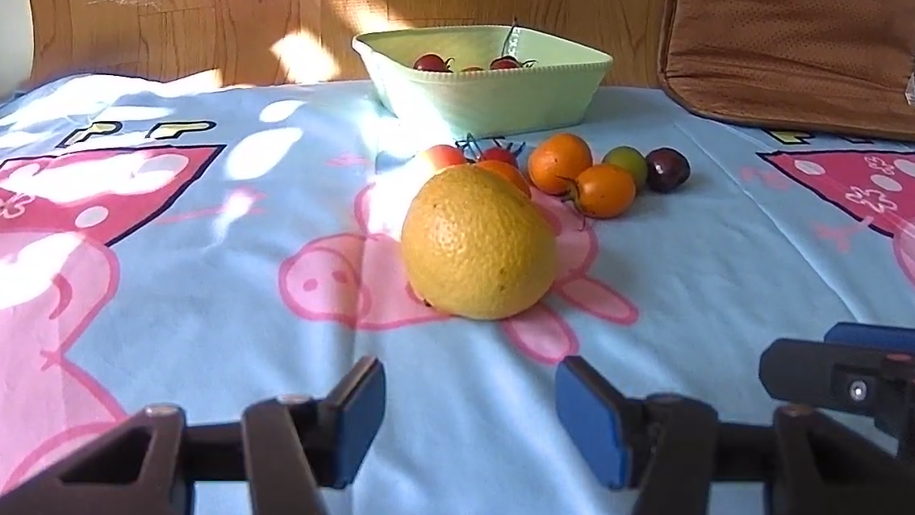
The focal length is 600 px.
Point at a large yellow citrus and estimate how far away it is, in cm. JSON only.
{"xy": [475, 242], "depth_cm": 22.4}
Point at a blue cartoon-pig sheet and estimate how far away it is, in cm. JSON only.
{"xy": [112, 246], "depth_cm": 28.5}
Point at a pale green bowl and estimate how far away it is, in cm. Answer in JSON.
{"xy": [552, 93], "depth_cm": 42.4}
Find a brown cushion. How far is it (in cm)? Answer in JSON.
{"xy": [798, 10], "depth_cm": 56.9}
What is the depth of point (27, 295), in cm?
24.3
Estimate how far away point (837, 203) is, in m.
0.363
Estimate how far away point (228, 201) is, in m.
0.332
